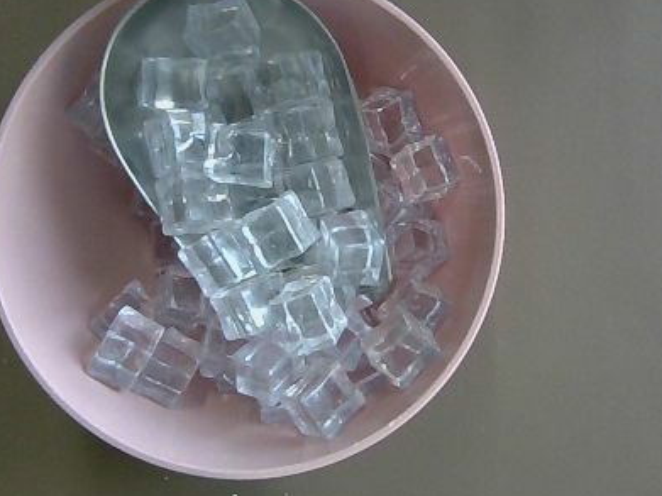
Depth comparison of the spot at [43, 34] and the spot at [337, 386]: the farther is the spot at [43, 34].
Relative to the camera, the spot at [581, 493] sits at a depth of 384 millimetres.
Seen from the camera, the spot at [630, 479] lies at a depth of 383 millimetres.
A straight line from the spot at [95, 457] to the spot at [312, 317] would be 166 millimetres long.
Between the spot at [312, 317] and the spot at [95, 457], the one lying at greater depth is the spot at [95, 457].
